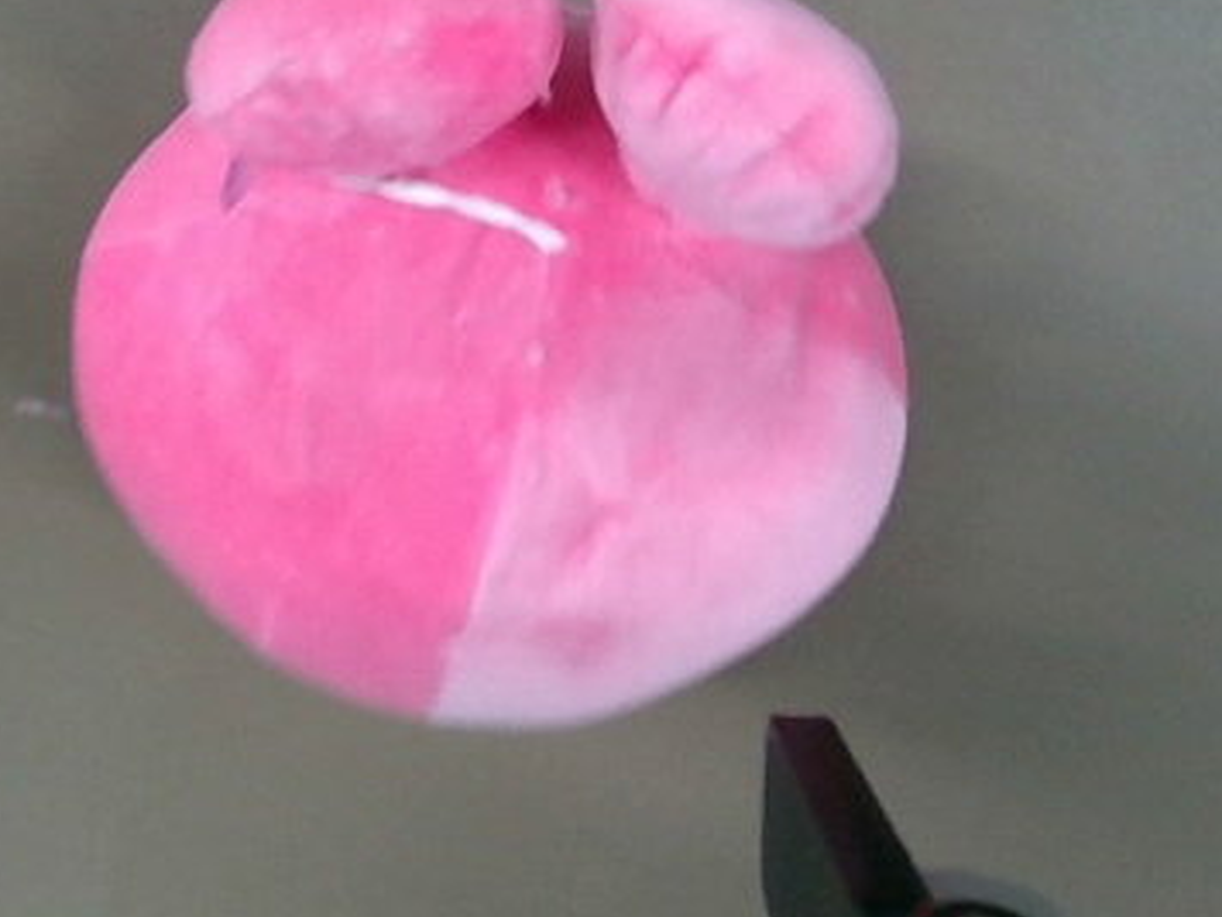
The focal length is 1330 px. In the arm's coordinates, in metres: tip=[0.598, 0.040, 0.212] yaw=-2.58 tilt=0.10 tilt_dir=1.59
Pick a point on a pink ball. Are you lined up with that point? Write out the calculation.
Pink ball: pixel (485, 379)
Going straight down, the gripper lands at: (433, 506)
Gap right in the picture: about 0.010 m
Gap up in the picture: about 0.025 m
Picture right, in the arm's axes = (cos(yaw), sin(yaw)) = (cos(-2.58), sin(-2.58)) = (-0.846, -0.533)
Picture up, in the arm's axes = (-sin(yaw), cos(yaw)) = (0.533, -0.846)
Move = gap right * picture right + gap up * picture up = 0.010 * (-0.846, -0.533) + 0.025 * (0.533, -0.846) = (0.005, -0.026) m
Target = tip + move = (0.598, 0.040) + (0.005, -0.026) = (0.603, 0.014) m
Length of the move = sqrt(0.005^2 + (-0.026)^2) = 0.026 m
Lined up (within 0.02 m)? 0.026 >= 0.02, so no
